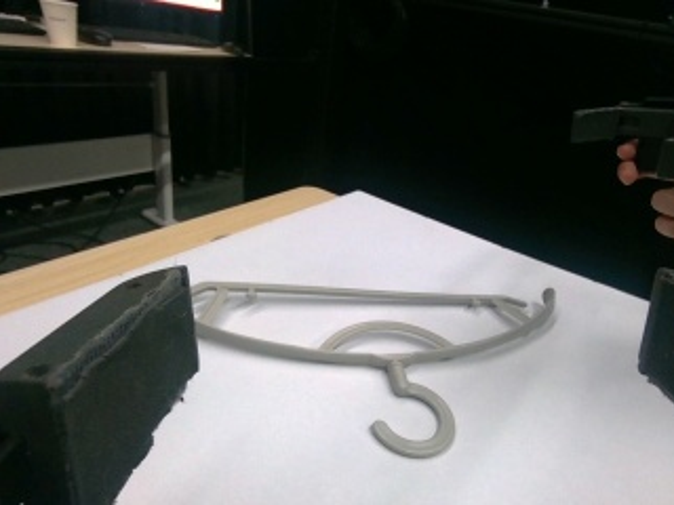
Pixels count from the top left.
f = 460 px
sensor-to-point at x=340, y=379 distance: 14.3 inches.
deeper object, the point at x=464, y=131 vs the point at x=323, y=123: The point at x=323, y=123.
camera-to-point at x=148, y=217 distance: 81.8 inches.
